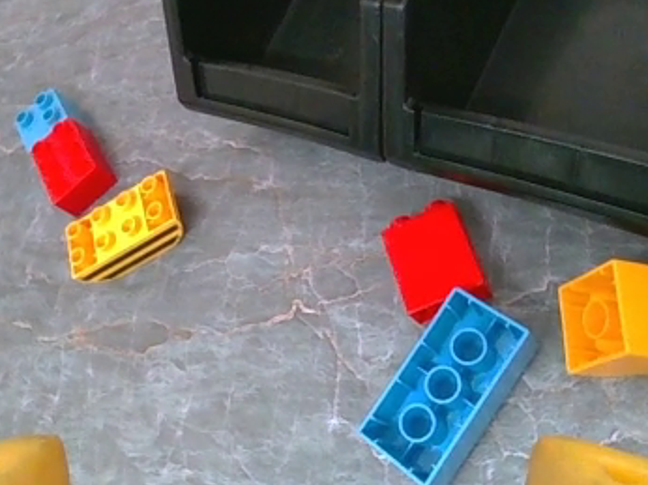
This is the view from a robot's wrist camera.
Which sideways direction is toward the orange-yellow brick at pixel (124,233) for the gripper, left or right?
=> Left.
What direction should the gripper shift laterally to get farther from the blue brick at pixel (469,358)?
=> Left.
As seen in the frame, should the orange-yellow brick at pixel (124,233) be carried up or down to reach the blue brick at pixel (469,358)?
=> Down.
